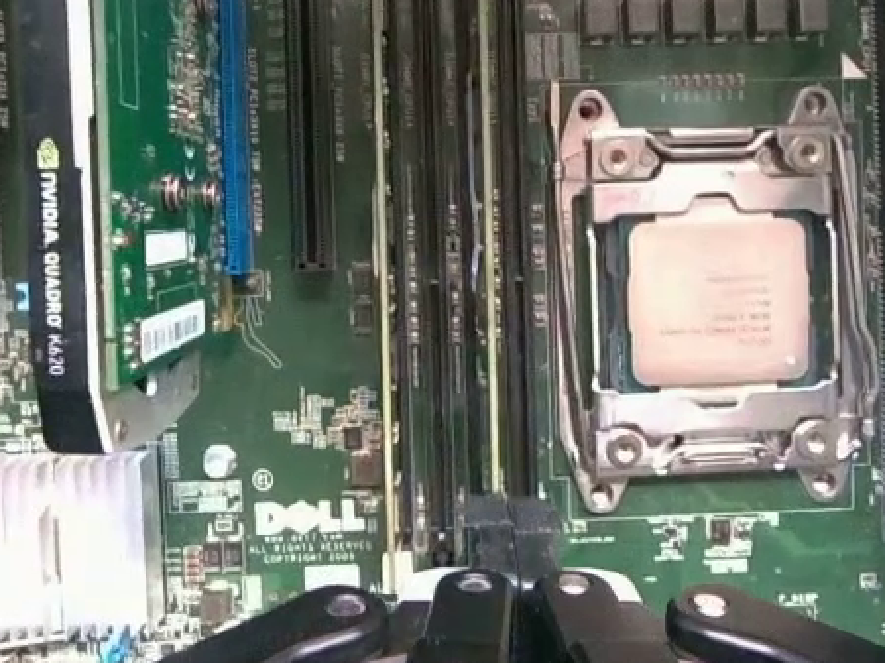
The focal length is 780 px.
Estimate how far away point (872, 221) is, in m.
0.194
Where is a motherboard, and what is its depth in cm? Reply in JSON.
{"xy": [358, 142], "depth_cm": 19.0}
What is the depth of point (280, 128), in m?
0.189
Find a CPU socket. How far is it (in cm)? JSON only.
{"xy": [718, 353], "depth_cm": 18.6}
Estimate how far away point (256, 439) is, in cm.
19.0
